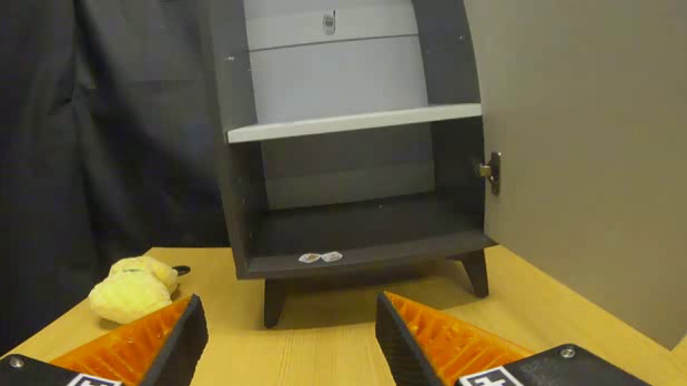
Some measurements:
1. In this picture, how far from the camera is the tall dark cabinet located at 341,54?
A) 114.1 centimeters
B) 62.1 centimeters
B
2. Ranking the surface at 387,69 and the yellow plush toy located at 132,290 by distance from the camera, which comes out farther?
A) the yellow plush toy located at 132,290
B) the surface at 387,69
B
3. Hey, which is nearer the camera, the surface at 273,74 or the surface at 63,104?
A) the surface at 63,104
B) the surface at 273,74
B
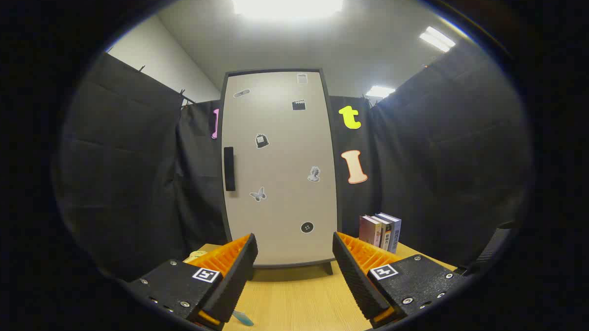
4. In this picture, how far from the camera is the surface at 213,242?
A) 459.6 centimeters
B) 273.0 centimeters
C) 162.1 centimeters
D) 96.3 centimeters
D
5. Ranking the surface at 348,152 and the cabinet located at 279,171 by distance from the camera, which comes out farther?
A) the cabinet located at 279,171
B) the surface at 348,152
B
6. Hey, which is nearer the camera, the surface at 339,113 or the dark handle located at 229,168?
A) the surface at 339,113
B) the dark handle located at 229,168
B
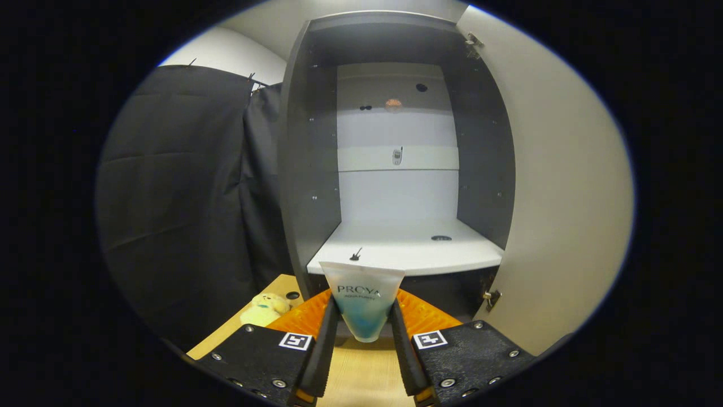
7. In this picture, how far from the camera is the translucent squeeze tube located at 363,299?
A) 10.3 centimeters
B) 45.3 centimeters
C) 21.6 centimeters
A
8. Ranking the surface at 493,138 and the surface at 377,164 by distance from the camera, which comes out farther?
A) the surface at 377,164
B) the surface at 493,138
A
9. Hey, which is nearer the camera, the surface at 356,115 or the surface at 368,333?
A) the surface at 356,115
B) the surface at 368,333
B
